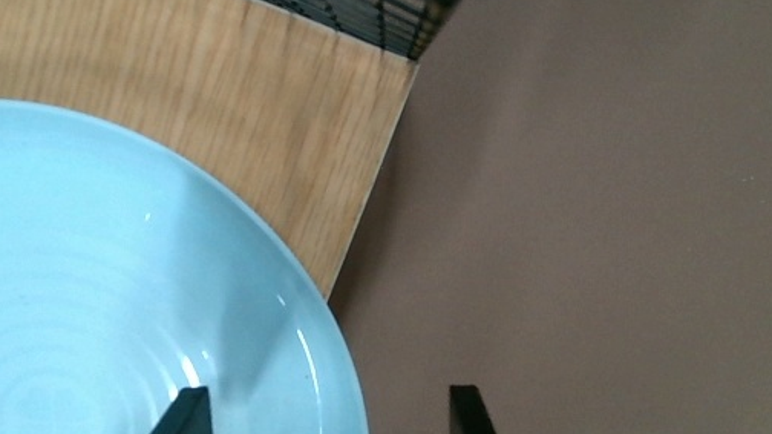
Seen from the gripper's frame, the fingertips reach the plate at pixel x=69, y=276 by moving 6.9 cm to the left, 3.8 cm up and 0.1 cm back.
